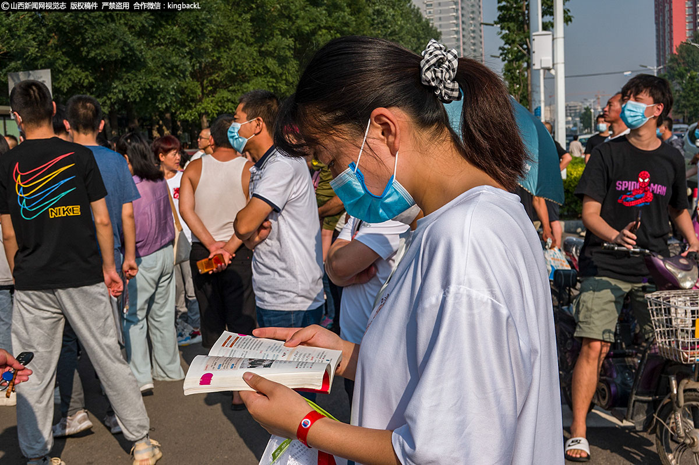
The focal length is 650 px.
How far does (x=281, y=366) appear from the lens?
1731mm

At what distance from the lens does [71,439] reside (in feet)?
15.2

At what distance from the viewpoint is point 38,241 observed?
12.8 feet

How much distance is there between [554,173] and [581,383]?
1.39m

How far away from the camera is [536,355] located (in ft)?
4.33

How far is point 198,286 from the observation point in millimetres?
5211

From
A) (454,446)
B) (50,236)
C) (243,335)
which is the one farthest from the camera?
(50,236)

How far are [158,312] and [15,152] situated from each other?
2.14 m

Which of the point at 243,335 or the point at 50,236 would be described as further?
the point at 50,236

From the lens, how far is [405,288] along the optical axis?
1.37 m

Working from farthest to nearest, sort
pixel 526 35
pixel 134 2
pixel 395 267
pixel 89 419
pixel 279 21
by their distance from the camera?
pixel 279 21
pixel 526 35
pixel 134 2
pixel 89 419
pixel 395 267

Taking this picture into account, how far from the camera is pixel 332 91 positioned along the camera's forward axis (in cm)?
157

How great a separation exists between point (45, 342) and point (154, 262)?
1622 millimetres

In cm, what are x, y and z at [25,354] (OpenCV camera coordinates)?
(-136, 51, 275)

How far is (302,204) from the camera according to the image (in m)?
4.02

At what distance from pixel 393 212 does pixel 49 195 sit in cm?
294

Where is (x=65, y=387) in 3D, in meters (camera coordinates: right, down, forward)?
(-2.01, 1.10, 4.62)

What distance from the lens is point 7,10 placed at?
17656mm

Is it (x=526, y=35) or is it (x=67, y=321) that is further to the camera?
(x=526, y=35)

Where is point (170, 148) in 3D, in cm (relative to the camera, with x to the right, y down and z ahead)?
(-198, -93, 722)

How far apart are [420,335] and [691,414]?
2.97 meters

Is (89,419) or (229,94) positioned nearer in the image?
(89,419)

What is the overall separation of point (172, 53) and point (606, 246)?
1995cm
